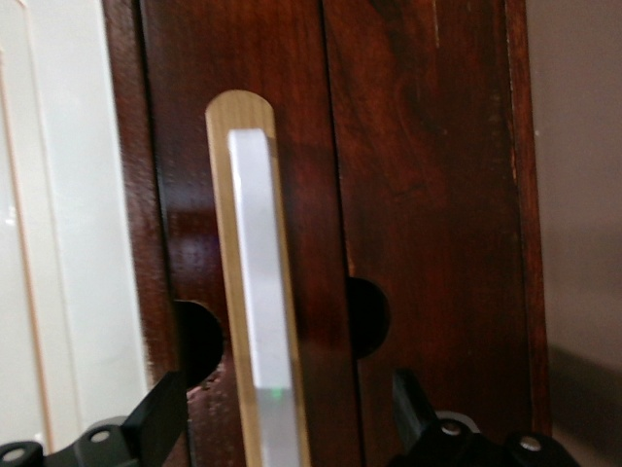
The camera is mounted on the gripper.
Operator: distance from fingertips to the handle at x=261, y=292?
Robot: 4.2 cm.
